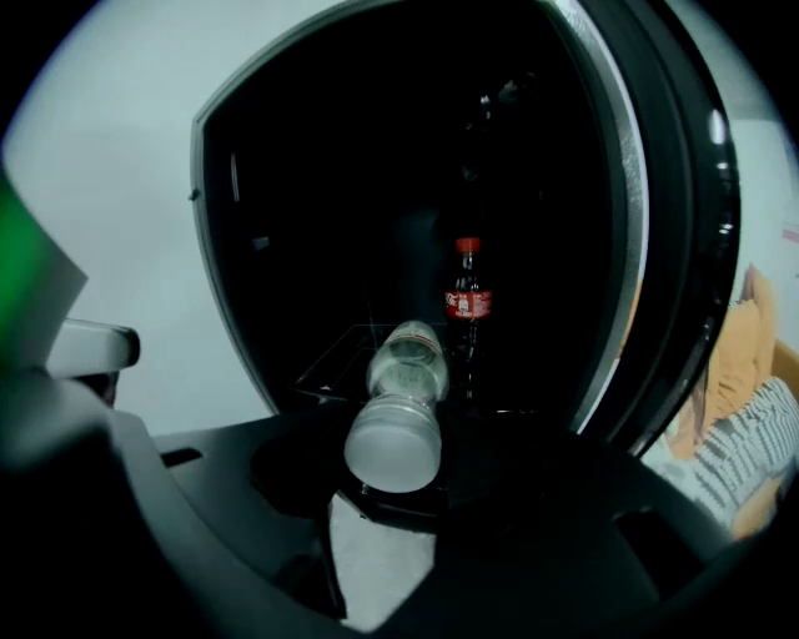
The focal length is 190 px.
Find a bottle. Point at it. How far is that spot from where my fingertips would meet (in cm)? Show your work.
Where the fingertips would meet: pixel (387, 401), depth ≈ 10.7 cm
Bottle: pixel (467, 298), depth ≈ 20.6 cm
Forward = object depth - fingertip depth = 20.6 - 10.7 = 9.9 cm
Right of the fingertips ≈ 8.5 cm
Down from the fingertips ≈ -6.9 cm
Total distance = √(forward² + right² + down²) = √(9.9² + 8.5² + (-6.9)²) = 14.8 cm
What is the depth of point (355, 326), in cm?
41.2
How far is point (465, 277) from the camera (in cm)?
20.9
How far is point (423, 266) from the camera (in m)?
0.383
